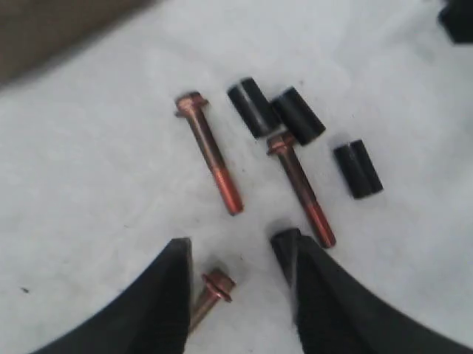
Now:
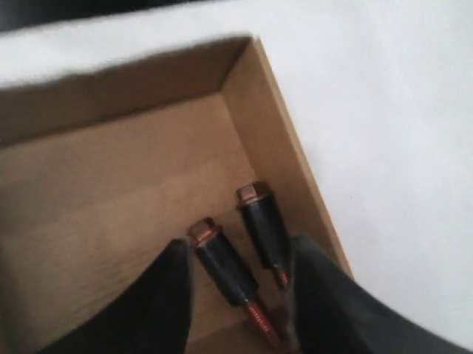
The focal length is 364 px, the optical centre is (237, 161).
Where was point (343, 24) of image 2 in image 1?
out of view
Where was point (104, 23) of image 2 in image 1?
out of view
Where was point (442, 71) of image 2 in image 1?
out of view
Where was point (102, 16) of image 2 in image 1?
out of view
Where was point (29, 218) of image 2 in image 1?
out of view
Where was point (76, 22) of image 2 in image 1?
out of view
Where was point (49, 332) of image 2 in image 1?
out of view
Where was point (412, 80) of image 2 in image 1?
out of view
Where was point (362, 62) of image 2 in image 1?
out of view
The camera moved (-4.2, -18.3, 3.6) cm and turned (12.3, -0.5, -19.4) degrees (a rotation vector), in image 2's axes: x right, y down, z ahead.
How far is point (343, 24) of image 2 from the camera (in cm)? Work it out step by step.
Same point in image 1: out of view, so can't triangulate
Depth ≈ 27.4 cm
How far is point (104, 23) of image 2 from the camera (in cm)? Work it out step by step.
Same point in image 1: out of view, so can't triangulate
Depth ≈ 21.7 cm
